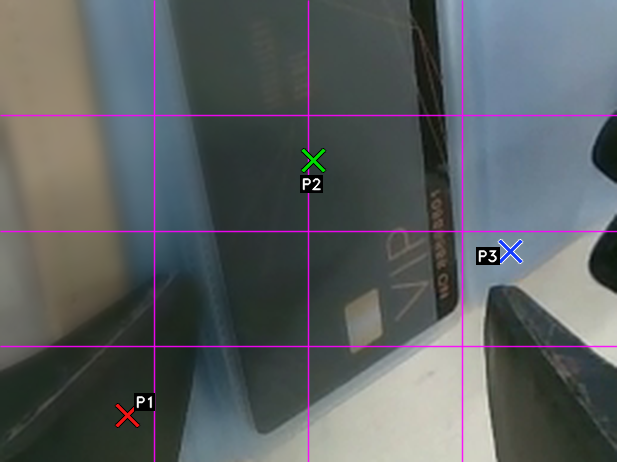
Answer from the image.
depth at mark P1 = 4.6 inches
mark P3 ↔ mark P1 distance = 4.5 inches
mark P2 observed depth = 6.3 inches
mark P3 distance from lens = 8.1 inches
